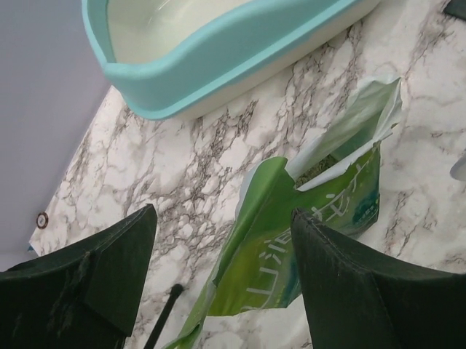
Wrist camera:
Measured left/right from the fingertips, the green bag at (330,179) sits 0.08 metres to the right.
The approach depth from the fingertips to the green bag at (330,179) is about 0.05 metres.
